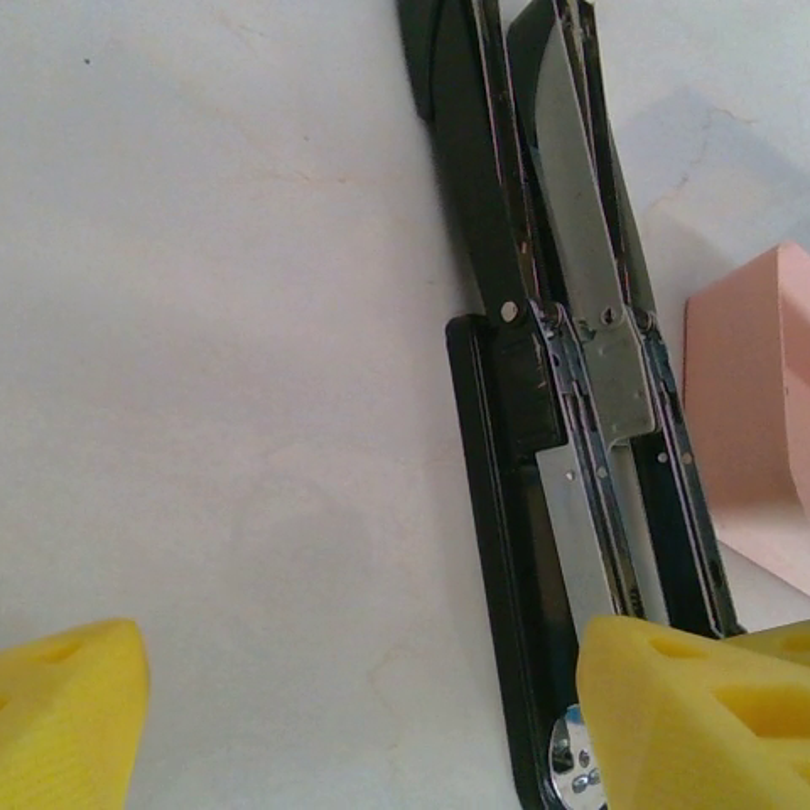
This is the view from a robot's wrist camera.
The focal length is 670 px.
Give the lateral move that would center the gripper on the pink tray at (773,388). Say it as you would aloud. Right fifteen centimetres
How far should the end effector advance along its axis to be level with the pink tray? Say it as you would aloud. Fifteen centimetres
